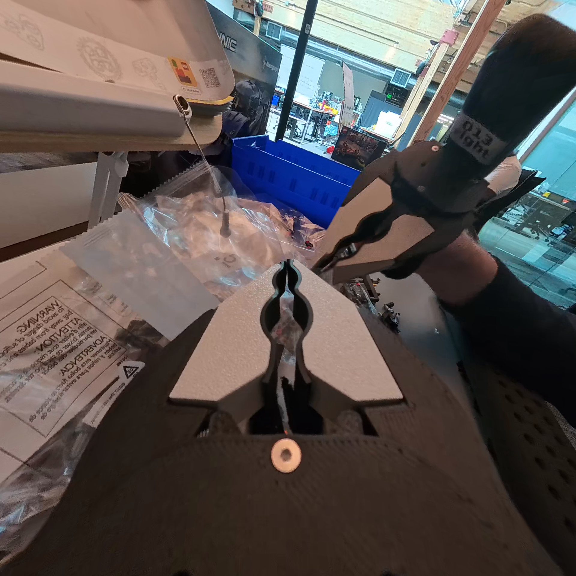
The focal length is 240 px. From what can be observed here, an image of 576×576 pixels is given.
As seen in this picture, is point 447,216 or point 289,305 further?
point 289,305

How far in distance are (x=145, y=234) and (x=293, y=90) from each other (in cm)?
155.4

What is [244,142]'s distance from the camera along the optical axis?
0.517 meters

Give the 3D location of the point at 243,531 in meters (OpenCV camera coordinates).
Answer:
(-0.007, 0.040, 0.040)

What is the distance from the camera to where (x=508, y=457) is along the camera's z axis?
219 millimetres

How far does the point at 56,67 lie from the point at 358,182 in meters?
0.186

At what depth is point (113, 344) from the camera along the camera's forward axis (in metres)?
0.200

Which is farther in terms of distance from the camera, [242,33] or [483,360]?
[242,33]

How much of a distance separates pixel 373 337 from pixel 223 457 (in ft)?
0.186

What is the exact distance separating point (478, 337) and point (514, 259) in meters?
4.619

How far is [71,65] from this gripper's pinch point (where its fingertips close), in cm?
14.0

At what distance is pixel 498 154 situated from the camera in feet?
0.554

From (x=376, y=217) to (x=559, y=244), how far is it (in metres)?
5.267

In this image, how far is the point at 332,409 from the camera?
0.068m

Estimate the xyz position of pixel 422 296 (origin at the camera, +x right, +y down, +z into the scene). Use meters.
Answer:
(0.242, 0.015, 0.433)

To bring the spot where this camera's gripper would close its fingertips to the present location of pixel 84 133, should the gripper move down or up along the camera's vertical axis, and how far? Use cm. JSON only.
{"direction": "up", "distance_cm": 6.4}

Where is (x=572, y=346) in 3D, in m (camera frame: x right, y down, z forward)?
(0.309, 0.063, 0.262)

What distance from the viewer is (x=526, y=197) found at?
3720 mm

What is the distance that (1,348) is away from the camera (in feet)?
0.565

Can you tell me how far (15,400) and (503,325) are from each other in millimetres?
445

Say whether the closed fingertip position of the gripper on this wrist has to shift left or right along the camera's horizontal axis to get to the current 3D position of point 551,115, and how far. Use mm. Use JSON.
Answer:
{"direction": "right", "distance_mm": 3438}

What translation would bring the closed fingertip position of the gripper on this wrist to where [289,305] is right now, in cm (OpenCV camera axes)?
(0.1, 3.5, 11.4)

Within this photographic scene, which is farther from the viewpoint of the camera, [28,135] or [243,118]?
[243,118]

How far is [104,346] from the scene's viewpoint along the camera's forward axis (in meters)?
0.197

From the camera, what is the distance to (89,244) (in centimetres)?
13.7

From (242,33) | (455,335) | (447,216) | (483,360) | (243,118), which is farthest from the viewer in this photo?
(243,118)

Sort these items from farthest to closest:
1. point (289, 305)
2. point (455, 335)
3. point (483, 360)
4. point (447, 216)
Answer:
point (455, 335) > point (483, 360) > point (289, 305) > point (447, 216)
